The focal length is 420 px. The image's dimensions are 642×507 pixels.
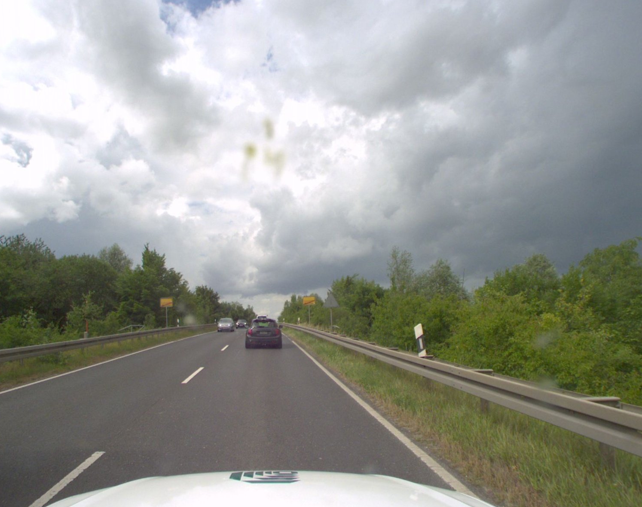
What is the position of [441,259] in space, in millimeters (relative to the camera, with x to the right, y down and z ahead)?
(8799, 628, 33391)

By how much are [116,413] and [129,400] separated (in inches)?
41.7

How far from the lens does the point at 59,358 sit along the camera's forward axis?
37.0 feet

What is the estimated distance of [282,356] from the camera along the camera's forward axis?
14.9 meters

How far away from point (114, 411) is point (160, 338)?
19.2 m

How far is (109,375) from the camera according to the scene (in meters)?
9.99

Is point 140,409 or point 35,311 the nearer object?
point 35,311

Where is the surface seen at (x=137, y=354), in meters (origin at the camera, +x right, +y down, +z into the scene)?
(-7.58, 4.03, 15.83)

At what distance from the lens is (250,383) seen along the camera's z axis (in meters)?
8.90

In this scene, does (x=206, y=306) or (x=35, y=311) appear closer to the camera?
(x=35, y=311)

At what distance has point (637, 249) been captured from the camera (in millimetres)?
32739

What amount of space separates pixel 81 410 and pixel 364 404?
4716 mm

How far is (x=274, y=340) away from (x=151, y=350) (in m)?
5.54

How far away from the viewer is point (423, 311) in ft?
44.4

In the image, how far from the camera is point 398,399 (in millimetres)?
6607

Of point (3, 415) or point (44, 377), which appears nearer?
point (3, 415)

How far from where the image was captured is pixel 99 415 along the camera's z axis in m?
5.77

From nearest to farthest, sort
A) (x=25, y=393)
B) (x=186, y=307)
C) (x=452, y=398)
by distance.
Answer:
(x=25, y=393) → (x=452, y=398) → (x=186, y=307)

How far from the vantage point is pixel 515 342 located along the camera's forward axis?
322 inches

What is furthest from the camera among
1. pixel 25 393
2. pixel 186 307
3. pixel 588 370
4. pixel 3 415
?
pixel 186 307

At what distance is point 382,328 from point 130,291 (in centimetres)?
2643

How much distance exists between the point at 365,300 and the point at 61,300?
28071mm

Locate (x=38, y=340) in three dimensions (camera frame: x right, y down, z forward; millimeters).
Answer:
(-3542, 1052, 4667)
